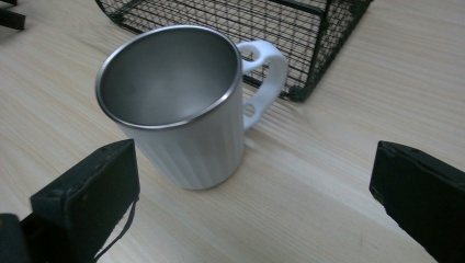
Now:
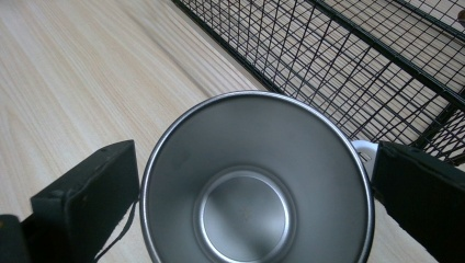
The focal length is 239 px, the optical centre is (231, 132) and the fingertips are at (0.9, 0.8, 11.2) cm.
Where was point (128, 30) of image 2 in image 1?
[86, 53]
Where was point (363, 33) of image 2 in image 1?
out of view
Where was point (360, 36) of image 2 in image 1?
out of view
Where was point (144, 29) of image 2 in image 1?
[98, 49]
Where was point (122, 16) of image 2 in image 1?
[79, 45]
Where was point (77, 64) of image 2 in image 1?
[47, 86]
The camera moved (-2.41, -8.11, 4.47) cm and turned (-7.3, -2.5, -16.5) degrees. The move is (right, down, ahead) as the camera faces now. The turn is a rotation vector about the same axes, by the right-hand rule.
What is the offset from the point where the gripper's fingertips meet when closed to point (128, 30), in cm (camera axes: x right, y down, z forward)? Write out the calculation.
In image 1: (86, 53)
Lens distortion: small
Without the rotation = (86, 53) rotated by (7.3, 2.5, 16.5) degrees = (125, -19)
Disparity in y = -19 - 30 = -49 px
Pixels from centre = -19 - 132 = -151 px
Depth = (focal length · move down - pixels from centre · move ahead) / disparity = (239 · (-8.11) - (-151) · 4.47) / (-49) = (-1938.29 - (-674.97)) / (-49) = -1263.32 / (-49) = 25.8 cm
Right of the camera = (x - centre x) · depth / focal length = (128 - 231) · 25.8 / 239 = -11.1 cm
Down from the camera = (y - centre y) · depth / focal length = (30 - 132) · 25.8 / 239 = -11.0 cm
Offset = (right, down, depth) - fingertips = (-11.1, -11.0, 25.8) - (0.9, 0.8, 11.2) = (-12.0, -11.8, 14.6) cm
Between the fingers? no
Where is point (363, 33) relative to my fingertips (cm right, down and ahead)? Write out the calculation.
In image 1: out of view, so can't triangulate
Depth ≈ 12.3 cm
Right of the camera = (x - centre x) · depth / focal length = (363 - 231) · 12.3 / 239 = 6.8 cm
Down from the camera = (y - centre y) · depth / focal length = (33 - 132) · 12.3 / 239 = -5.1 cm
Offset = (right, down, depth) - fingertips = (6.8, -5.1, 12.3) - (0.9, 0.8, 11.2) = (5.9, -5.9, 1.1) cm
Between the fingers? no
